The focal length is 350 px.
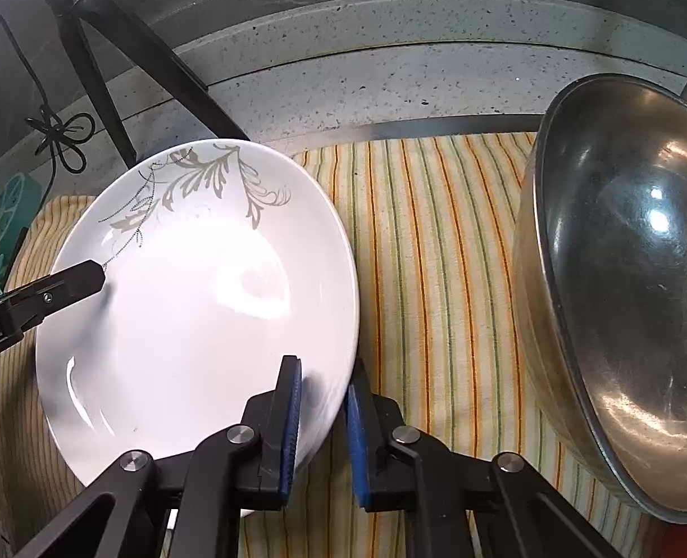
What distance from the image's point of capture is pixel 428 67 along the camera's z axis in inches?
8.87

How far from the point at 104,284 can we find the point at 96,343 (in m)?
0.035

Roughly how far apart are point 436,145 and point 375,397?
0.131 m

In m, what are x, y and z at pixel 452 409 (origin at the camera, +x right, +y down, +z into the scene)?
(0.042, 0.049, 0.121)

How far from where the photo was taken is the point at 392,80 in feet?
0.741

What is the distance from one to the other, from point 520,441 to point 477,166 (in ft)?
0.412

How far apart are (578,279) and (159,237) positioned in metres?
0.195

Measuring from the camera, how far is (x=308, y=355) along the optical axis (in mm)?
127

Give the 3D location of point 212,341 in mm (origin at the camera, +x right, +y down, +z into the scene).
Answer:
(-59, 28, 148)

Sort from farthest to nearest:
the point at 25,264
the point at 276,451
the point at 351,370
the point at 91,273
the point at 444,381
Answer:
the point at 25,264 → the point at 91,273 → the point at 444,381 → the point at 351,370 → the point at 276,451

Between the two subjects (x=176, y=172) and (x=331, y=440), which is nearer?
(x=331, y=440)

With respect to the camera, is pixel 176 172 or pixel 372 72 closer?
pixel 176 172

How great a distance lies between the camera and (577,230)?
3.65 inches

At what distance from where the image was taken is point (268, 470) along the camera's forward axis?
0.068m

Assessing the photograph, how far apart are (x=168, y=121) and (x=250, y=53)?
3.75 inches

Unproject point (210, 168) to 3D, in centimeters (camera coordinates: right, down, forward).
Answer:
(-6.6, -5.6, 15.9)

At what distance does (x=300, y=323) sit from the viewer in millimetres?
136

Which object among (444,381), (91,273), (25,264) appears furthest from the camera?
(25,264)

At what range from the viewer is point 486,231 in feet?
0.470

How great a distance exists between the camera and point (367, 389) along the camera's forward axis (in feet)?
0.330

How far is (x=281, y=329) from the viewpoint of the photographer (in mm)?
141

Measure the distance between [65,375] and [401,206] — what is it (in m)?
0.194
